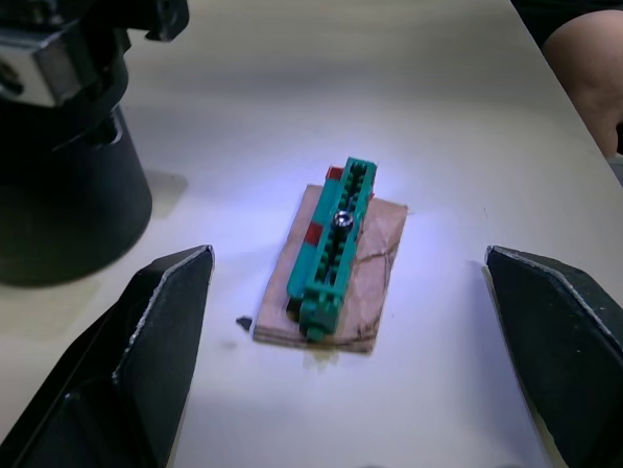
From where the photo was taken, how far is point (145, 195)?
0.114 meters

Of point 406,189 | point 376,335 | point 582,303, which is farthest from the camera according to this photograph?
point 406,189

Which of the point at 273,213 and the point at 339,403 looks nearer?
the point at 339,403

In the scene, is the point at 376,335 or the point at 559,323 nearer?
the point at 559,323

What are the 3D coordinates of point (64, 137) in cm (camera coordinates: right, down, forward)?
(-4.6, -1.8, 7.6)

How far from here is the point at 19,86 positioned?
0.201 feet

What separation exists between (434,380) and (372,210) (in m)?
0.049

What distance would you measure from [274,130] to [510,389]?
106mm

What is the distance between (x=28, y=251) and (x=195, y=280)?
1.49 inches

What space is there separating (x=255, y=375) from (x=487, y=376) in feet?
0.167

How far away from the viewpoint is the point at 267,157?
0.135m

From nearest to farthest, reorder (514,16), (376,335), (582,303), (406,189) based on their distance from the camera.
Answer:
(582,303) < (376,335) < (406,189) < (514,16)

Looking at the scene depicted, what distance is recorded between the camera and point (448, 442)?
7.9 cm

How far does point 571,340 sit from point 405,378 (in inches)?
1.35

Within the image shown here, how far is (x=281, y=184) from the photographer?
0.127 meters

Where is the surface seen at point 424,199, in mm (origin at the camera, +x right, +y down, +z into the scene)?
(34, -11, 123)

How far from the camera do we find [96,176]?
0.091 meters

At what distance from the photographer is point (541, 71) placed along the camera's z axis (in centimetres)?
17.8

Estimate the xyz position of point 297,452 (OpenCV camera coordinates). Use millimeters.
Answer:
(-3, 42, 78)

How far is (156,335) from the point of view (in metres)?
0.069

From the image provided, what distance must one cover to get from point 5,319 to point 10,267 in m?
0.012

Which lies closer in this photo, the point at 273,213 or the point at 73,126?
the point at 73,126

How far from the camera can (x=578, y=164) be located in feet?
0.442
